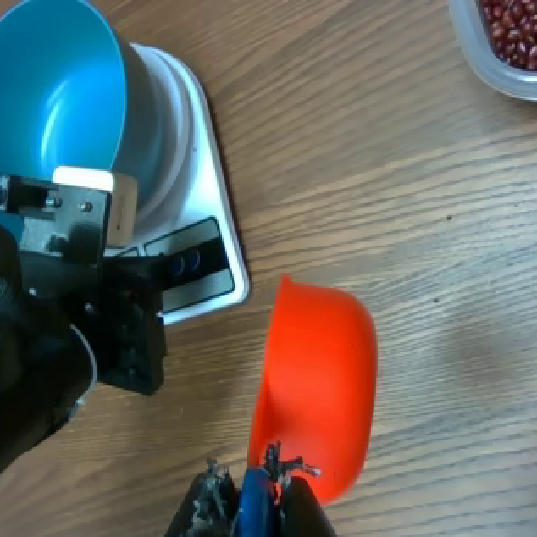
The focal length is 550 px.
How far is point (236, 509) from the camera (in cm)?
7.9
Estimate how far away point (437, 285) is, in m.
0.34
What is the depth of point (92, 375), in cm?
30.1
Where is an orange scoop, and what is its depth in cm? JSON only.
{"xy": [319, 373], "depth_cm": 13.4}
